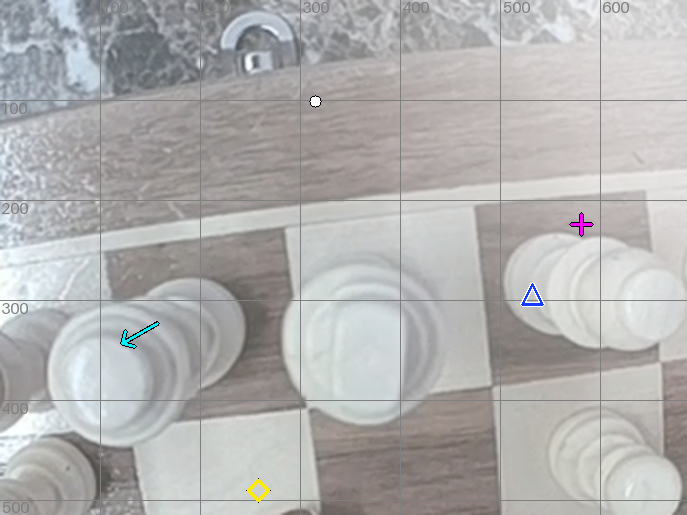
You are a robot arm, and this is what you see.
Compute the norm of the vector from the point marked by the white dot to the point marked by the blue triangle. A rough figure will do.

5cm

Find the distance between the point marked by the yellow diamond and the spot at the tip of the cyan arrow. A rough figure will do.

6cm

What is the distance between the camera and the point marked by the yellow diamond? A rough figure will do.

12cm

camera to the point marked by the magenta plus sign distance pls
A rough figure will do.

12cm

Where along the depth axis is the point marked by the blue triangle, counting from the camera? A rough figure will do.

11cm

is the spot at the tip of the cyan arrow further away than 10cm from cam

nope

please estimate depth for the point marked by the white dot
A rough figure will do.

12cm

